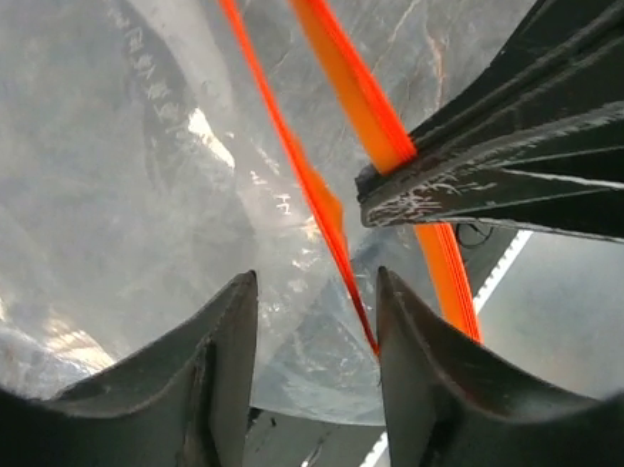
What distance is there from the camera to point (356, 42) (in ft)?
1.305

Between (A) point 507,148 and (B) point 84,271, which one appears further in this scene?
(B) point 84,271

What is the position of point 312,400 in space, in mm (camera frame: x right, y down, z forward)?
(1, 131, 443)

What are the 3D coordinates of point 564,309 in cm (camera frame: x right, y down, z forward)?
(25.7, 7.7, 56.4)

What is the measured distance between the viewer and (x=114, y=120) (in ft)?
1.099

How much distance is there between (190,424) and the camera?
0.250 ft

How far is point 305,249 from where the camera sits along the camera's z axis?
1.358 feet

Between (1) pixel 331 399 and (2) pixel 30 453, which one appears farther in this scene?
(1) pixel 331 399

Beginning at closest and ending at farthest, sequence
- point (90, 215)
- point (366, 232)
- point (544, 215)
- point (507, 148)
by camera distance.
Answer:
point (507, 148)
point (544, 215)
point (90, 215)
point (366, 232)

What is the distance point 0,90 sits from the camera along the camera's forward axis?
0.999ft

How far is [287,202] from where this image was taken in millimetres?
399

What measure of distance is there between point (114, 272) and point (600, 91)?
30.9cm

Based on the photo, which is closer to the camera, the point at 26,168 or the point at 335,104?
the point at 26,168

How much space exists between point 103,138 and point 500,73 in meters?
0.268

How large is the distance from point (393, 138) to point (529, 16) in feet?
1.327

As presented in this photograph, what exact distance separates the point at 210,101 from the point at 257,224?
0.089m

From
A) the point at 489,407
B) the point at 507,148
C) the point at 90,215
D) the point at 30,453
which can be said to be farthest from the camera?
the point at 90,215

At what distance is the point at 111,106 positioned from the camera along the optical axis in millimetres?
332

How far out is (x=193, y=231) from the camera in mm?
372

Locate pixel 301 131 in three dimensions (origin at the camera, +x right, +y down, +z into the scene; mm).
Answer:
(-7, -72, 393)

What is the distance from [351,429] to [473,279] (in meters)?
0.166

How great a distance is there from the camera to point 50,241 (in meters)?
0.333
